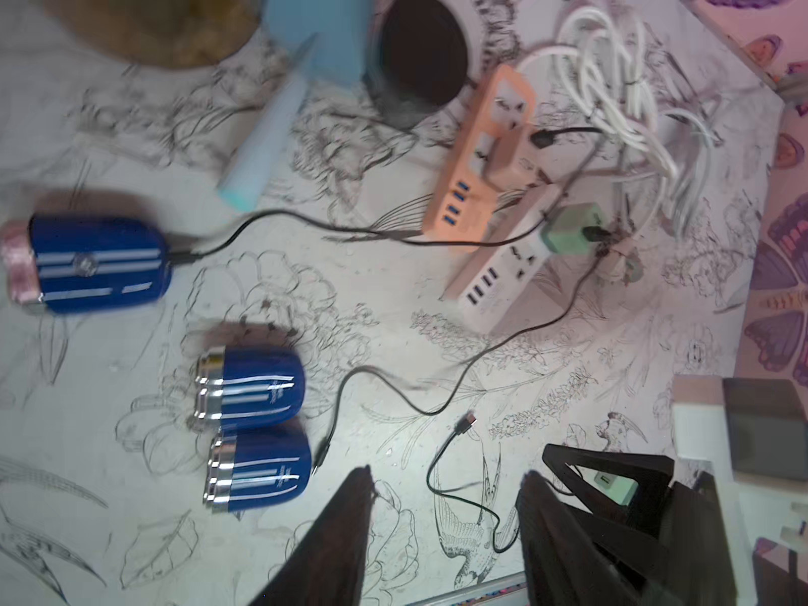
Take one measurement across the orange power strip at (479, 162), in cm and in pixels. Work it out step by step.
Actual size ≈ 15.9 cm
Edge pixels: (448, 240), (516, 72)
Size in pixels = sqrt((516 - 448)^2 + (240 - 72)^2) = 181 px
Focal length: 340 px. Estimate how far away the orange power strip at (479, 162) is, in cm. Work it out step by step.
Distance from the camera = focal length * actual size / size in pixels = 340 * 15.9 / 181 = 29.9 cm
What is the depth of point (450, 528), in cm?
36.5
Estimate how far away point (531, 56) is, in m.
0.343
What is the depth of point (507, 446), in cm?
38.9
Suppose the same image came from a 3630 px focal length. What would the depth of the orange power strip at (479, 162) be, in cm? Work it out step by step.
Distance from the camera = focal length * actual size / size in pixels = 3630 * 15.9 / 181 = 318.9 cm
